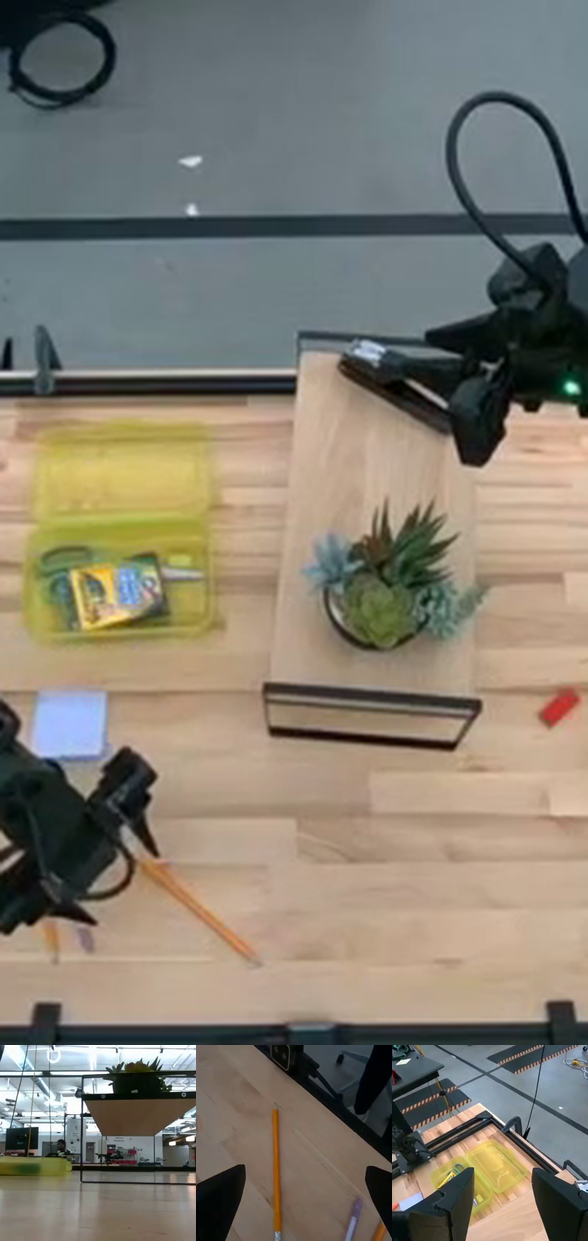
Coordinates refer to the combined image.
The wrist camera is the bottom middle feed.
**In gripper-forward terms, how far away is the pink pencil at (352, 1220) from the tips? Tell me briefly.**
That'd be 6.3 centimeters.

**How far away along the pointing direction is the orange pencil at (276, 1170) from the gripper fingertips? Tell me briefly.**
10.2 centimeters in the pointing direction.

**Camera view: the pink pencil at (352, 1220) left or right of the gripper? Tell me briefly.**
right

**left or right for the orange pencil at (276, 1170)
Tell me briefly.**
Looks like left.

